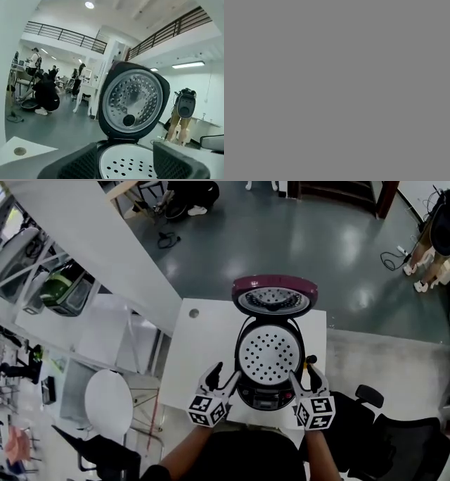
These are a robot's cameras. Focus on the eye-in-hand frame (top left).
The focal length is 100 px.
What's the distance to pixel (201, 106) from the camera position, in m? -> Estimated at 2.148 metres.
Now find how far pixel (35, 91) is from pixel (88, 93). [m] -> It's about 1.238 metres.
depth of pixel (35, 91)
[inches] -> Roughly 70.5 inches from the viewpoint.
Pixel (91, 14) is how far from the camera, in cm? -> Approximately 519.2 centimetres.
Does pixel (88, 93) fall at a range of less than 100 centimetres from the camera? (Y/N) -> N.
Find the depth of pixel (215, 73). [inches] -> Its depth is about 76.0 inches.
